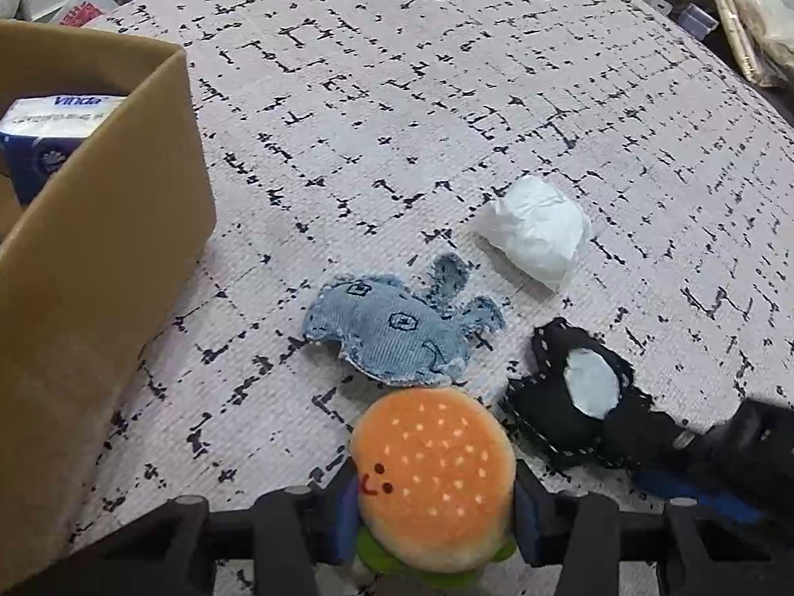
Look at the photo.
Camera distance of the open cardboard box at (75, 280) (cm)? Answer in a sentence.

The camera sees the open cardboard box at (75, 280) at a depth of 9.4 centimetres.

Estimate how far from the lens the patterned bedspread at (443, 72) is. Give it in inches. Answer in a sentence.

The patterned bedspread at (443, 72) lies at roughly 10.2 inches from the camera.

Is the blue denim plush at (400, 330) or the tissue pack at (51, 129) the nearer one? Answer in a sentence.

Between the blue denim plush at (400, 330) and the tissue pack at (51, 129), the lens is nearest to the tissue pack.

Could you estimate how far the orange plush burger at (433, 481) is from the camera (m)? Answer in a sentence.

The orange plush burger at (433, 481) has a depth from the camera of 0.121 metres.

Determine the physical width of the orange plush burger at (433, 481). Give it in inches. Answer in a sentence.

Measured across, the orange plush burger at (433, 481) comes to 1.6 inches.

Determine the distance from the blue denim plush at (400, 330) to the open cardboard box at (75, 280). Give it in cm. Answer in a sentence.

The 3D distance between the blue denim plush at (400, 330) and the open cardboard box at (75, 280) comes to 10.4 centimetres.

